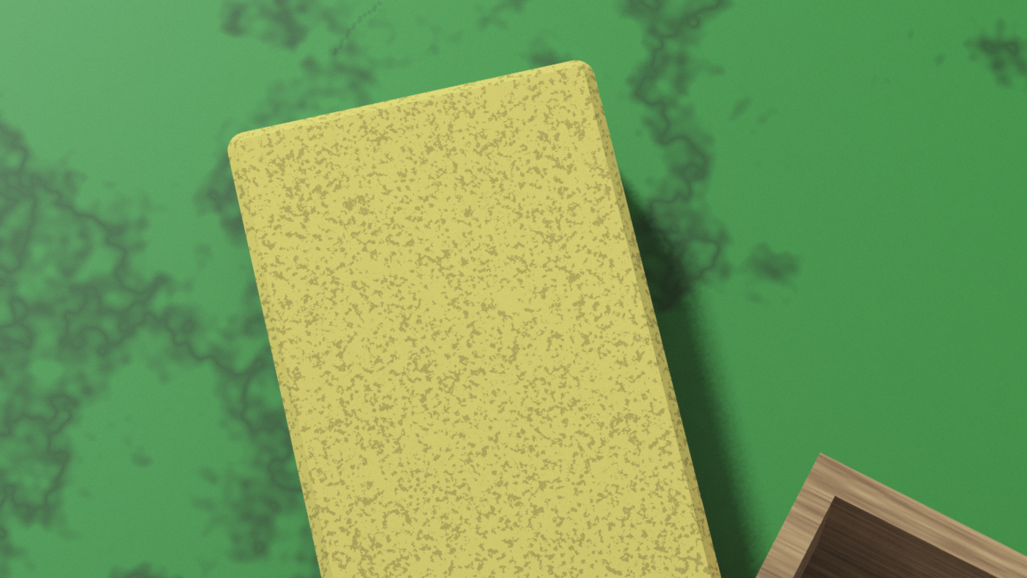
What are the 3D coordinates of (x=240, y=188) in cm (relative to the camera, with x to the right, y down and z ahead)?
(-5.1, -1.9, 69.6)

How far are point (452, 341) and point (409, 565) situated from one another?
0.139ft

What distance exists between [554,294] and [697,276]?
0.051 metres

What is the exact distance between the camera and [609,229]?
0.692 meters

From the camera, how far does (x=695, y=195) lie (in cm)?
73.5

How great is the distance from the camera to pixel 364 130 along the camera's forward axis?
2.289 feet

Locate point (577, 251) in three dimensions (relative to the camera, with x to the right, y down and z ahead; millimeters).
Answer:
(12, -7, 691)

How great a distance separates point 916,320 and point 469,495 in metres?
0.104

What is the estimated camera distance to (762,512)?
71.7cm

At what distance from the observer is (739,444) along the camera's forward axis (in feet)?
2.365

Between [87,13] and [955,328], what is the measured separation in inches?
7.18

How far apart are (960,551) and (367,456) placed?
108 millimetres

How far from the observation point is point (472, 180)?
0.695m

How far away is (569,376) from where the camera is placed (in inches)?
26.94

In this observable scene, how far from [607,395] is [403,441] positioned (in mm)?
38

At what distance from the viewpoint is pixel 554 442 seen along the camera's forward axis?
68.1cm

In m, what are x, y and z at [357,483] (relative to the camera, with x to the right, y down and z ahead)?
(-0.028, 0.035, 0.679)

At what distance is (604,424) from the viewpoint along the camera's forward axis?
0.682 metres

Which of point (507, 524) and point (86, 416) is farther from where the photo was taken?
point (86, 416)
